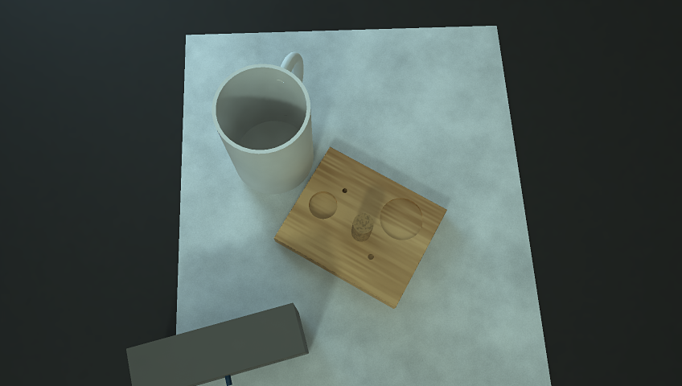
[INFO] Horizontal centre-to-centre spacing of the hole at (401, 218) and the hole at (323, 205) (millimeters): 72 mm
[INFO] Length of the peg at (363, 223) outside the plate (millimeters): 34 mm
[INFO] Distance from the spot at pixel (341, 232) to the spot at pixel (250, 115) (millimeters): 137 mm
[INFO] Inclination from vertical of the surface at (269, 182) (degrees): 0 deg
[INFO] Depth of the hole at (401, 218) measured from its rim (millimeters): 3 mm
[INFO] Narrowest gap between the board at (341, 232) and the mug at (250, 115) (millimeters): 6 mm
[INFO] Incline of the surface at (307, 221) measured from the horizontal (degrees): 0 deg
